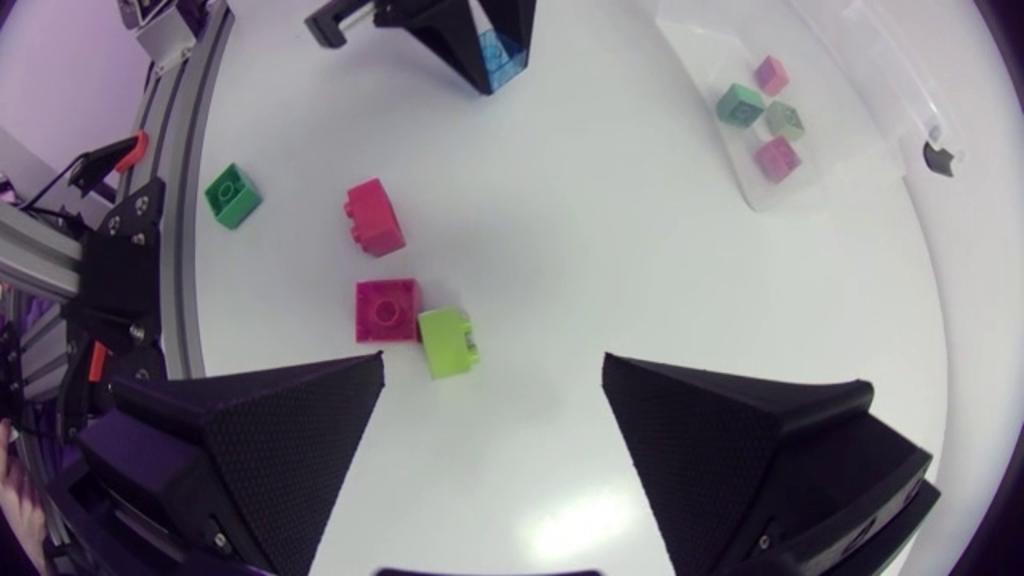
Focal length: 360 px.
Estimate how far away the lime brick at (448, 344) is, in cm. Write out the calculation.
True size ≈ 3.1 cm
Endpoints: (441, 309), (455, 375)
Size in pixels = √((455 − 441)² + (375 − 309)²) = 67 px
Distance = focal length × true size / size in pixels = 360 × 3.1 / 67 = 16.7 cm
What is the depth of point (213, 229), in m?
0.206
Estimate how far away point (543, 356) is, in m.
0.195
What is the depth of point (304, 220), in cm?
21.0
